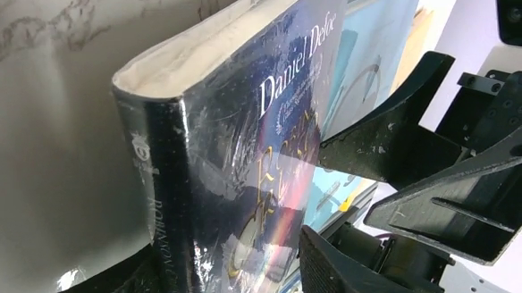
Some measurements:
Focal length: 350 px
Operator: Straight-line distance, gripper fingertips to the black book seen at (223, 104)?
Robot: 79 mm
